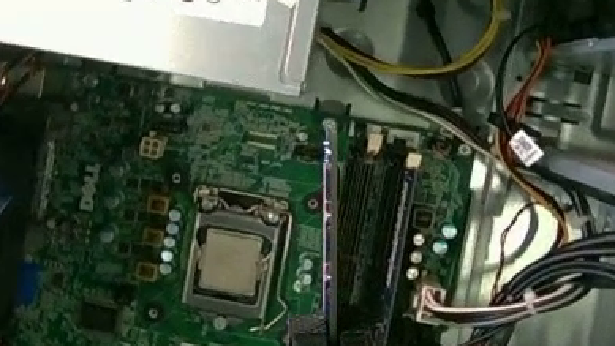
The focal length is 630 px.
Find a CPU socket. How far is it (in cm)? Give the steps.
Location: (237, 245)
Opposite edges: (222, 315), (242, 209)
Apparent span = sqrt((242 - 222)^2 + (315 - 209)^2) = 108 px
Actual span ≈ 5.7 cm
Distance from the camera = focal length * actual span / apparent span = 630 * 5.7 / 108 = 33.2 cm
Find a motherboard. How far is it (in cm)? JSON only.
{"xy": [171, 264], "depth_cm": 33.8}
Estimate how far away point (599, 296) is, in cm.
34.8
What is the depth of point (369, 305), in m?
0.33
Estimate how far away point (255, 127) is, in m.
0.34
